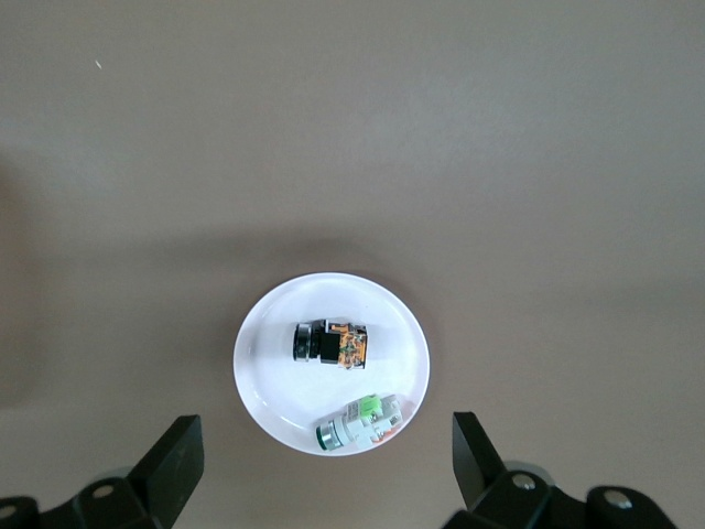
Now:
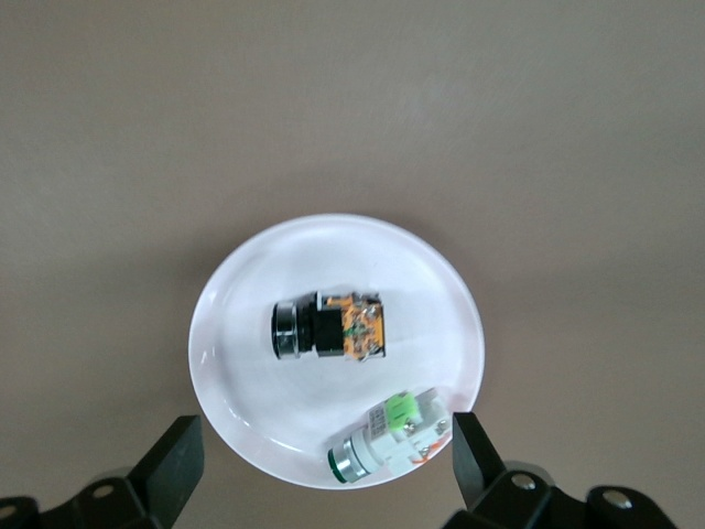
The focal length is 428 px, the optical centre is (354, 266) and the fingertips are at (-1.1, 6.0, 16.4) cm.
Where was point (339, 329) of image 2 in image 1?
[337, 347]
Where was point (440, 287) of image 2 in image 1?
[406, 327]
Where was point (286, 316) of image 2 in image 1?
[304, 333]
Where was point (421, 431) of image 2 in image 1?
[380, 421]
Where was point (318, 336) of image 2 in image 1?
[323, 349]
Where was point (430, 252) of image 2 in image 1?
[402, 304]
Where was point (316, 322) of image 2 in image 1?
[323, 340]
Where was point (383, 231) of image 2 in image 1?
[373, 286]
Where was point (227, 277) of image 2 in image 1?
[267, 302]
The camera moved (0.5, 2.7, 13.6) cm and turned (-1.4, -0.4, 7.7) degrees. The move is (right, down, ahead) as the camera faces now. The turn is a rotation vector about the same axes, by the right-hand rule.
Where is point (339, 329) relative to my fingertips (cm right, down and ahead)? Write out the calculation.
Match in image 1: (337, 347)
Lens distortion: small, but the shift is too small to rely on once the turn is undone
Estimated depth ~ 24.8 cm
Right of the camera = (x - centre x) * depth / focal length = (339 - 354) * 24.8 / 428 = -0.9 cm
Down from the camera = (y - centre y) * depth / focal length = (329 - 266) * 24.8 / 428 = 3.7 cm
From the fingertips = (right, down, depth) - fingertips = (-0.9, 3.7, 24.8) - (-1.1, 6.0, 16.4) = (0.2, -2.3, 8.4) cm
Between the fingers? no
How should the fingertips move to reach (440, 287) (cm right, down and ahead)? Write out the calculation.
Match in image 1: (406, 327)
Lens distortion: small
Corrected for the turn = (406, 327) rotated by (1.4, 0.4, -7.7) degrees = (416, 309)
Shift in x = 416 - 440 = -24 px
Pixels from centre = 416 - 354 = 62 px
Depth = (focal length * move right - pixels from centre * move ahead) / shift = (428 * 0.5 - 62 * 13.6) / (-24) = (214 - 843.2) / (-24) = -629.2 / (-24) = 26.2 cm
Right of the camera = (x - centre x) * depth / focal length = (440 - 354) * 26.2 / 428 = 5.3 cm
Down from the camera = (y - centre y) * depth / focal length = (287 - 266) * 26.2 / 428 = 1.3 cm
From the fingertips = (right, down, depth) - fingertips = (5.3, 1.3, 26.2) - (-1.1, 6.0, 16.4) = (6.4, -4.7, 9.8) cm
Between the fingers? no
